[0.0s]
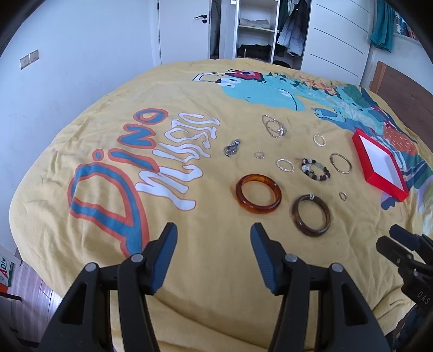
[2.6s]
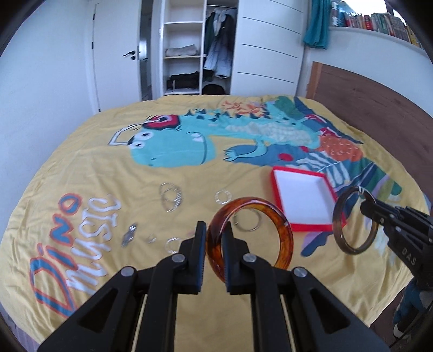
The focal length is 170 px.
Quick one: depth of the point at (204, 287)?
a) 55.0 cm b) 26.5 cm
b)
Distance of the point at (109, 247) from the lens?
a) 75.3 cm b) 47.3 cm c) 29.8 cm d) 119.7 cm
c)
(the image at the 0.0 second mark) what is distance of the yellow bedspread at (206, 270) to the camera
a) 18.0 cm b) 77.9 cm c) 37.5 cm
a)
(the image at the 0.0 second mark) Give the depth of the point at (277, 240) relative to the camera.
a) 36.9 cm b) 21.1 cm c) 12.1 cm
b)
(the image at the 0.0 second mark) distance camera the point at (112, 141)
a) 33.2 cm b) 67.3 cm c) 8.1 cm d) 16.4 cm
a)
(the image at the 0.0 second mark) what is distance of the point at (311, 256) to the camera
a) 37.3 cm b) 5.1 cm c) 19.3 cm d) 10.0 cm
c)
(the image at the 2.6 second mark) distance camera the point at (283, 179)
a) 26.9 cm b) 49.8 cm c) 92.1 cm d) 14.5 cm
b)
